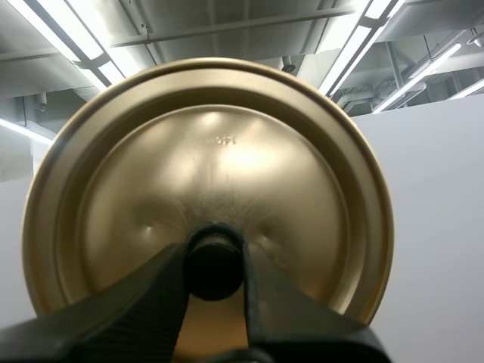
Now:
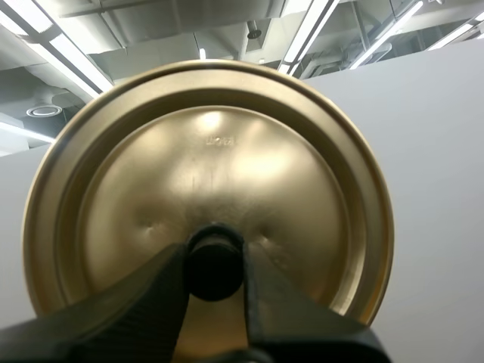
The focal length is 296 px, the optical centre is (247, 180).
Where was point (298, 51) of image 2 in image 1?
[330, 86]
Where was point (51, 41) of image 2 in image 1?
[99, 68]
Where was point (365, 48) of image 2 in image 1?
[398, 86]
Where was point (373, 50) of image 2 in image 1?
[406, 88]
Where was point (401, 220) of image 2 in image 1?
[447, 271]
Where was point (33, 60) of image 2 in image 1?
[82, 84]
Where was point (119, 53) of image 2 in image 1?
hidden
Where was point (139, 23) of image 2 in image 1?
[180, 54]
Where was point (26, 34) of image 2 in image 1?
[79, 60]
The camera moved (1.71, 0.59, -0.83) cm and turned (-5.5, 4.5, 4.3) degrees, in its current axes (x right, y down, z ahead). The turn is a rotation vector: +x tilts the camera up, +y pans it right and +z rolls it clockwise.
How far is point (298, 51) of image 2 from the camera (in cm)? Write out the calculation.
Match in image 1: (330, 86)
Lens distortion: small
Corrected for the turn = (330, 86) rotated by (5.5, -4.5, -4.3) degrees = (300, 50)
Parallax in x = 300 − 298 = 2 px, too small to triangulate
Depth by eye ≈ 252.1 cm
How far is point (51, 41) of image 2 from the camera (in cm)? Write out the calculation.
Match in image 1: (99, 68)
Lens distortion: small
Corrected for the turn = (99, 68) rotated by (5.5, -4.5, -4.3) degrees = (52, 42)
Parallax in x = 52 − 51 = 1 px, too small to triangulate
Depth by eye ≈ 179.7 cm
